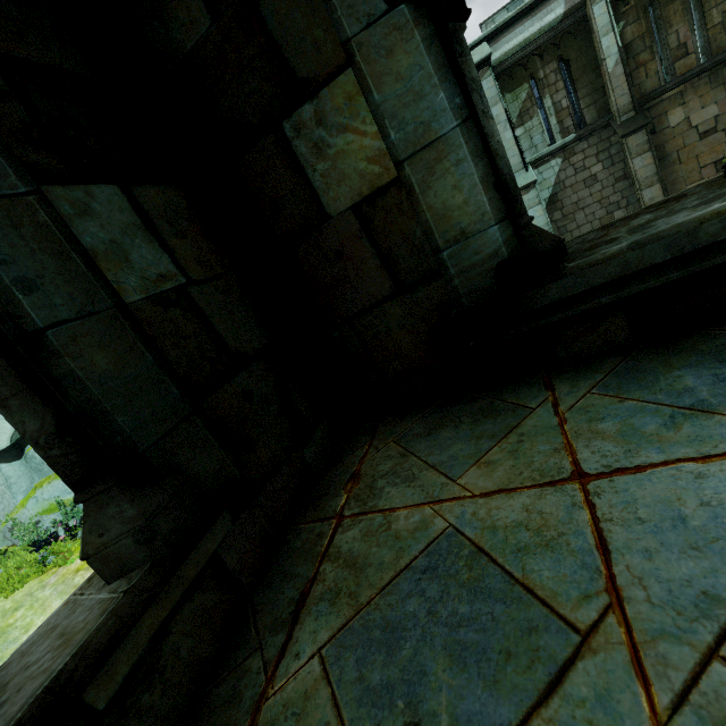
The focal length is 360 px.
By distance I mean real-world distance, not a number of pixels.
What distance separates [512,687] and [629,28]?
59.7ft

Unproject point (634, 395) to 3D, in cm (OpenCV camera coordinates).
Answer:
(92, 11, 124)

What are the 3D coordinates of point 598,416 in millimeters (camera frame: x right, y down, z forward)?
(797, 183, 1229)

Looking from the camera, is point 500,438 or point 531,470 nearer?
point 531,470

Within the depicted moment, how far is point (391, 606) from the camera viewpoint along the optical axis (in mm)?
988

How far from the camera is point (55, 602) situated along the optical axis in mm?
13586

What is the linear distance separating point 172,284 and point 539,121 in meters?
16.6

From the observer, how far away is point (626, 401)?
1.23 meters

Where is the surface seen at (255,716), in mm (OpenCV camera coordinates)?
(-268, 882, 906)

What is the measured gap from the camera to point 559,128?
13508 mm

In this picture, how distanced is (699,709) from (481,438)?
0.90 metres

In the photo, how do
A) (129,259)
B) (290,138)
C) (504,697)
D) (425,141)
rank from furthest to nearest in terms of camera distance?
(290,138), (425,141), (129,259), (504,697)

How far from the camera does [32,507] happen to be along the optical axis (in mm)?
20766

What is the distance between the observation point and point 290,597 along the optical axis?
1.19 meters

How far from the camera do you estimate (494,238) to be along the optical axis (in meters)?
1.47

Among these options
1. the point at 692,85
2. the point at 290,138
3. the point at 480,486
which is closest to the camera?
the point at 480,486

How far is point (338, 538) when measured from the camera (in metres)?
1.33

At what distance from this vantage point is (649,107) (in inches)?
494

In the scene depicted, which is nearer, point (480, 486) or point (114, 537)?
point (114, 537)

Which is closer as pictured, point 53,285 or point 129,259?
point 53,285

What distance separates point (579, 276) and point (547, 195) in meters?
15.8

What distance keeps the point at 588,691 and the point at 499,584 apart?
0.26 meters

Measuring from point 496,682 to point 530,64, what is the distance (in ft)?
57.7
